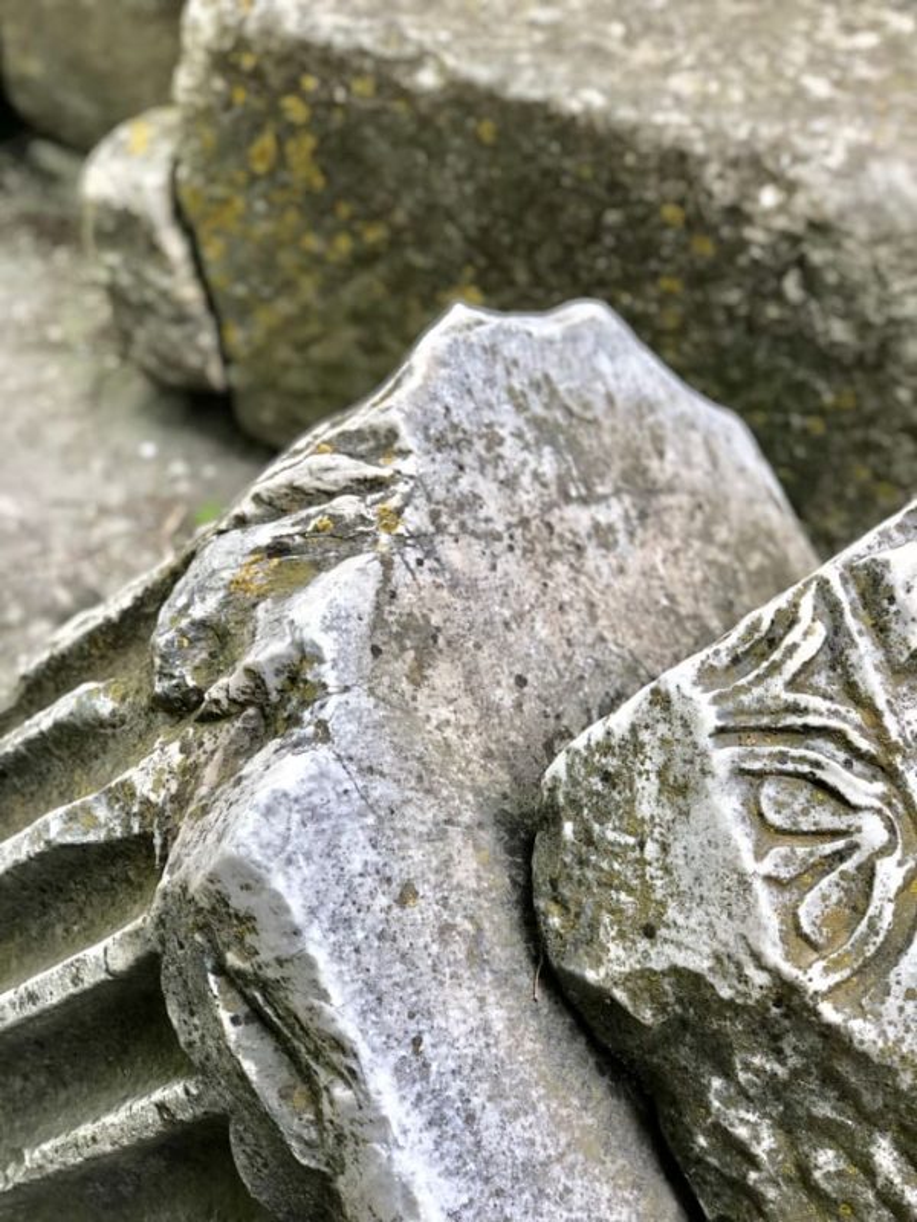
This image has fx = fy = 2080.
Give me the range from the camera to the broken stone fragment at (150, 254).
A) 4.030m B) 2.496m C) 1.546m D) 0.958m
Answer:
B
